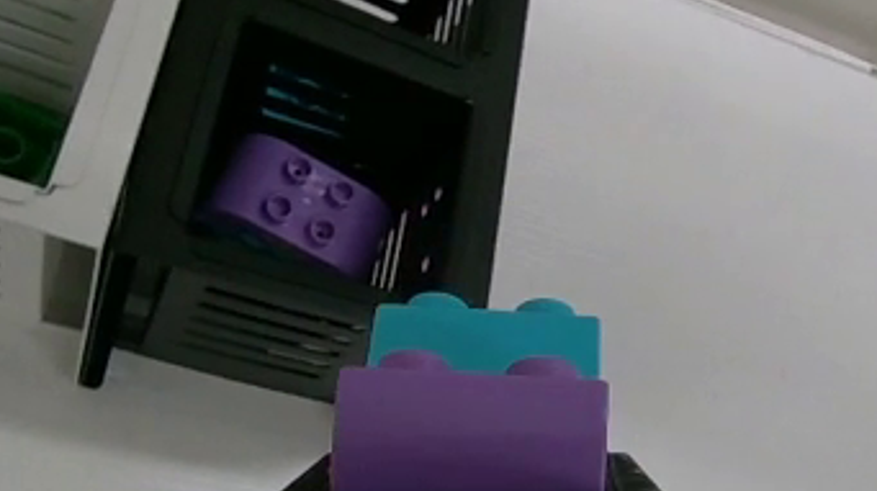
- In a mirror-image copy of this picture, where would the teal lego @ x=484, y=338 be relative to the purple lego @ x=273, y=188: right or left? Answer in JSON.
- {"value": "left"}
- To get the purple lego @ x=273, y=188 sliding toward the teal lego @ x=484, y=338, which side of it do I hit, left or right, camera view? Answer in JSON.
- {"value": "left"}
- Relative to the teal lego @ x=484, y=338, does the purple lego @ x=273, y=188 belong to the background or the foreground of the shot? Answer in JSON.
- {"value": "the background"}
